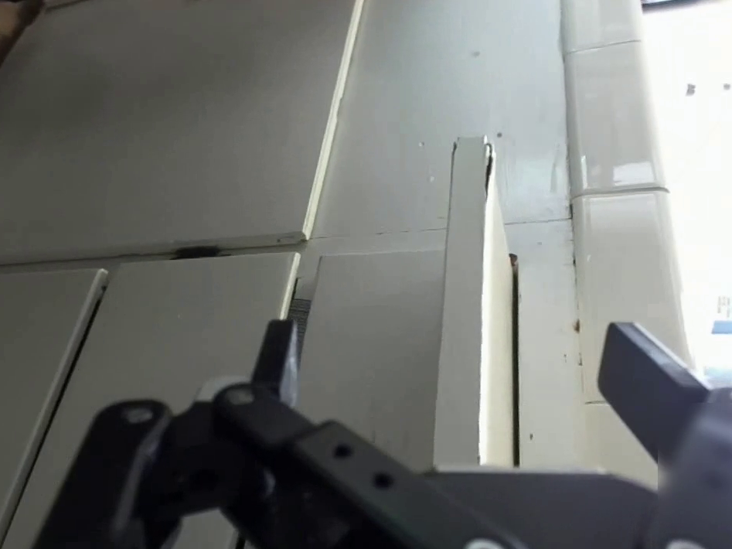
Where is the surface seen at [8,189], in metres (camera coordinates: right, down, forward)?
(-0.435, -0.104, 0.674)

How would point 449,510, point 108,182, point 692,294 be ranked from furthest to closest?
point 108,182 → point 692,294 → point 449,510

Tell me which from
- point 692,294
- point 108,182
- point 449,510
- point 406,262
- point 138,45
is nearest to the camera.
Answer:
point 449,510

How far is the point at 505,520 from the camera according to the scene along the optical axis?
8.4cm

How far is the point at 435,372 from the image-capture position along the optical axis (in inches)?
15.81

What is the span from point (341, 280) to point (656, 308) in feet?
0.740

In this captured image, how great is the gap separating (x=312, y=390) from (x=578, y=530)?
0.352 m

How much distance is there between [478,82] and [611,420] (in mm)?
336

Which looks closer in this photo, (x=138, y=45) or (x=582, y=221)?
(x=582, y=221)

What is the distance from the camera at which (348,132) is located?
0.562 metres

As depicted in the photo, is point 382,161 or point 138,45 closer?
point 382,161

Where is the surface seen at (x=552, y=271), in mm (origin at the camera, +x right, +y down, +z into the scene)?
(132, -2, 411)

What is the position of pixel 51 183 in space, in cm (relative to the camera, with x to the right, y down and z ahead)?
(-36.9, -10.7, 65.2)

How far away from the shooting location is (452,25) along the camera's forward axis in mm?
607

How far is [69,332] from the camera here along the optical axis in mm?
524

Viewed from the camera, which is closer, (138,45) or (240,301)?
(240,301)

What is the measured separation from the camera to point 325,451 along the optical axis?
3.55 inches

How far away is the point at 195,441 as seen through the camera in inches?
4.30

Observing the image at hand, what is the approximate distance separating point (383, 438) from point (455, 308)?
161mm

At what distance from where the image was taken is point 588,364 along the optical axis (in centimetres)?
36.7

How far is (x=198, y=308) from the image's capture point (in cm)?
48.7

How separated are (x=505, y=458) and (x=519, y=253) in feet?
0.560

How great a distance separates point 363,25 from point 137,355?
17.33 inches
